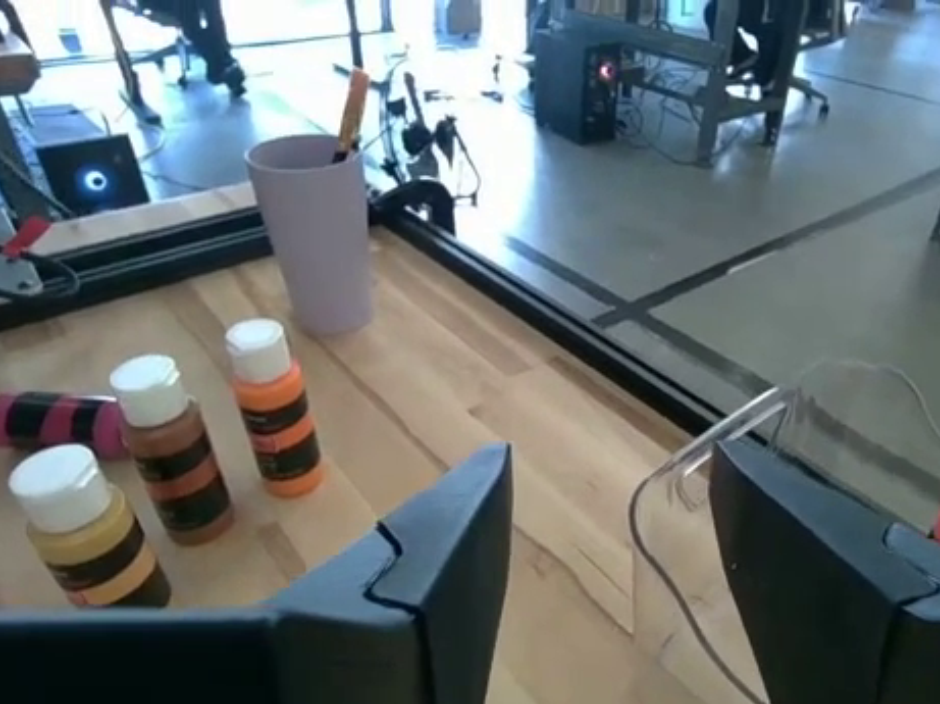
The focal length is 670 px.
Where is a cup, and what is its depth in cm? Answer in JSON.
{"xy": [310, 192], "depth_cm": 43.5}
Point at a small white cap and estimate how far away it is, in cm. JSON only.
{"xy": [58, 480], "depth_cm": 24.2}
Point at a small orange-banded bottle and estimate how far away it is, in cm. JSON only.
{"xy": [266, 370], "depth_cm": 32.6}
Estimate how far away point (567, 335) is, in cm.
49.4
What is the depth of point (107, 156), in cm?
185.6
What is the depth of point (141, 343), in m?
0.484
